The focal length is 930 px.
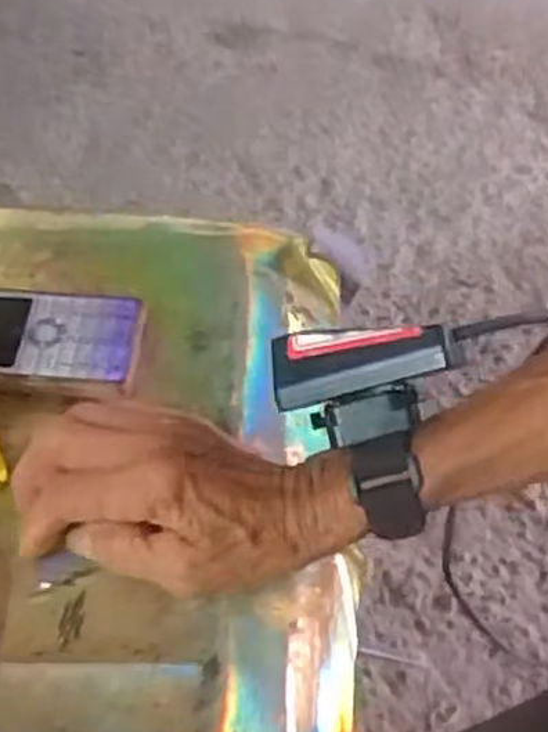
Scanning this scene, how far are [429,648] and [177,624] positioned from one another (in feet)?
2.002

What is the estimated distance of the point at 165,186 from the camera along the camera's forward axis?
1.391 m

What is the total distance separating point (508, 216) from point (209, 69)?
56.0 centimetres

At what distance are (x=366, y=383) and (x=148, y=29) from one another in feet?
4.630

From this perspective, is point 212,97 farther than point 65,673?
Yes

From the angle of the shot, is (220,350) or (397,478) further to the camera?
(220,350)

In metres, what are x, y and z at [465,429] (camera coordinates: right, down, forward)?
(0.072, 0.025, 0.352)

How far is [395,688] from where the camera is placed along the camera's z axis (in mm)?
879

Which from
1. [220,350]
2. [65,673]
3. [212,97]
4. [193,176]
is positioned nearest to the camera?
[65,673]

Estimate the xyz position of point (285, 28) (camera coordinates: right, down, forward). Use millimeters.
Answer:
(20, -541, 1667)

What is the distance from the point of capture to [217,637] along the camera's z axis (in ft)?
1.170

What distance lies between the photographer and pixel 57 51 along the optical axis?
159.8 cm

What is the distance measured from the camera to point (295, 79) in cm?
159.3

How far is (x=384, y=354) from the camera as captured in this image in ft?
1.142

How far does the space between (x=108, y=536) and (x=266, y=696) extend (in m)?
0.088

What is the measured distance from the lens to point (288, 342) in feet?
1.192

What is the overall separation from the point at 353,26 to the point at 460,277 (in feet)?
2.036

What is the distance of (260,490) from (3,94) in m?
1.305

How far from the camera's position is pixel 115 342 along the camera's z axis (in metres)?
0.442

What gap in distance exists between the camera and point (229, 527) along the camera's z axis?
35.1cm

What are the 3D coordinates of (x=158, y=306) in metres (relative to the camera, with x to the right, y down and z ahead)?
(-0.057, -0.027, 0.475)

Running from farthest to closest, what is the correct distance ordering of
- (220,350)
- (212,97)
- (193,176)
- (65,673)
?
(212,97) > (193,176) > (220,350) > (65,673)
